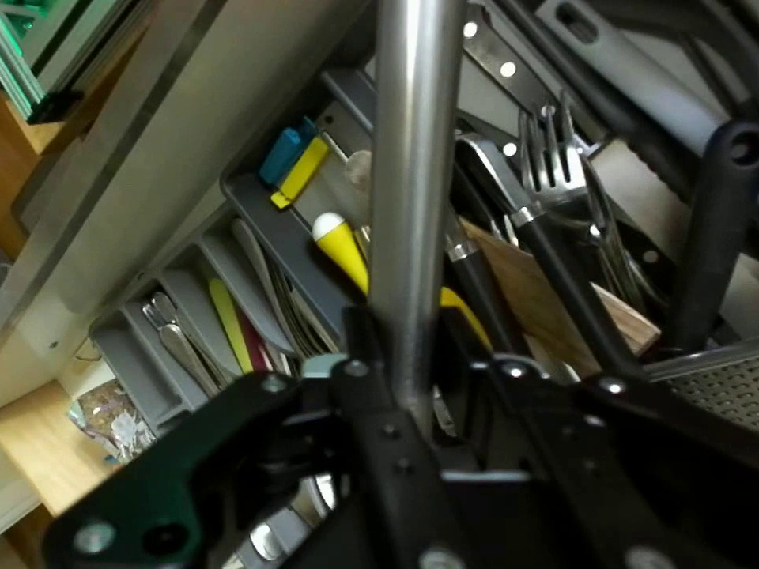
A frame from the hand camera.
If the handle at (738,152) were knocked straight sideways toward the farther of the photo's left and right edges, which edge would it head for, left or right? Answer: left
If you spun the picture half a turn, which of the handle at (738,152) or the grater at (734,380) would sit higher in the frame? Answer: the grater
